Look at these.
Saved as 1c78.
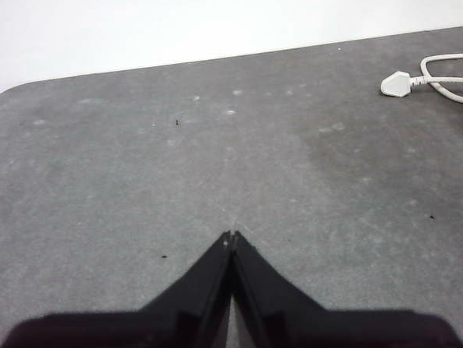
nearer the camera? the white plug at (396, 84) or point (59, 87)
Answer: the white plug at (396, 84)
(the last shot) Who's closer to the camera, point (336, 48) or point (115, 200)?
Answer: point (115, 200)
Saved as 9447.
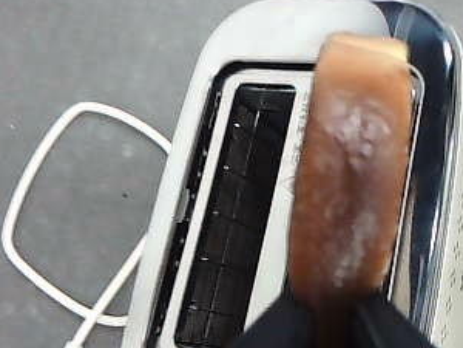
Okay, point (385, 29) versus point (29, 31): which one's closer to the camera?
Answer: point (385, 29)
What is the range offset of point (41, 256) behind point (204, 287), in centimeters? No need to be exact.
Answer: 28 centimetres
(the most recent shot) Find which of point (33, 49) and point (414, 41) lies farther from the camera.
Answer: point (33, 49)
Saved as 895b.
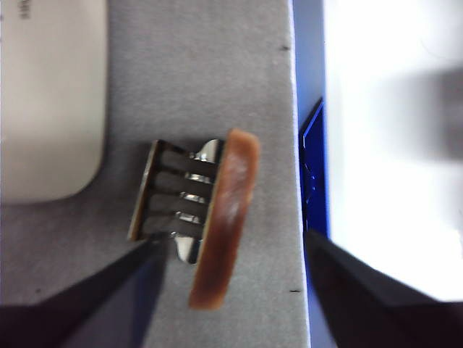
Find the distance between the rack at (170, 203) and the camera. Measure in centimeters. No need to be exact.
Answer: 31 centimetres
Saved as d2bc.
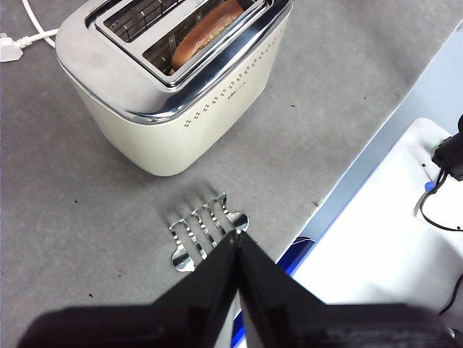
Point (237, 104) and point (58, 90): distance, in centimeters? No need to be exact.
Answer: 27 centimetres
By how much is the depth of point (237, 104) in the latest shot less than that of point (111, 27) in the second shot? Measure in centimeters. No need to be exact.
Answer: 27 centimetres
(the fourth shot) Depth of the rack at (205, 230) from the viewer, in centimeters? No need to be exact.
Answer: 45 centimetres
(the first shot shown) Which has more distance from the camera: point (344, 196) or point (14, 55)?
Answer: point (14, 55)
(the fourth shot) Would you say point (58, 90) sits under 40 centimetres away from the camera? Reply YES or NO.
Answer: NO
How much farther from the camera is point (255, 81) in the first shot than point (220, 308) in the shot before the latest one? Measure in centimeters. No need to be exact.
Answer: 29 centimetres
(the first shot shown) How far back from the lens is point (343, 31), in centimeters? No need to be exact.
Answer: 72 centimetres
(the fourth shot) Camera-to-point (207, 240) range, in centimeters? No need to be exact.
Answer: 45 centimetres
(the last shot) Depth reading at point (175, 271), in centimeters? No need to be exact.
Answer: 43 centimetres
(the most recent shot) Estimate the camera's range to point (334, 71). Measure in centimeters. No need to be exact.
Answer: 56 centimetres
